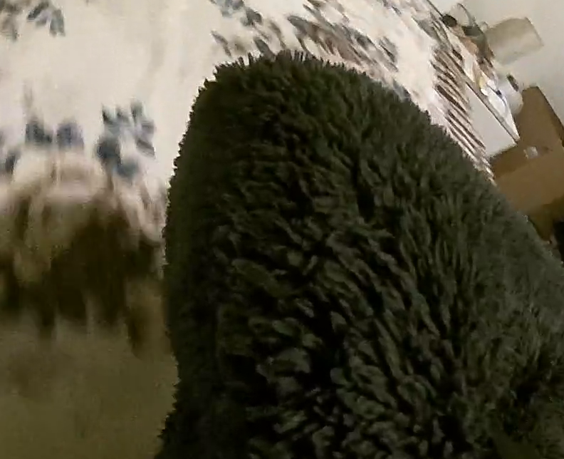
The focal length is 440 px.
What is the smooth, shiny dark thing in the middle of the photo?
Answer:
The dark thing in the middle isn't smooth and shiny; it is fuzzy and shaggy.
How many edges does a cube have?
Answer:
Twelve
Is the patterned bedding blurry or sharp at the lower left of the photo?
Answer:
Blurry
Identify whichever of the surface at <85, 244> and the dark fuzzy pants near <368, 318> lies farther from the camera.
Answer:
The surface at <85, 244>
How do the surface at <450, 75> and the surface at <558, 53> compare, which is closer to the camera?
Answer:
The surface at <450, 75>
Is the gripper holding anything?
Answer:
Nothing that can be seen
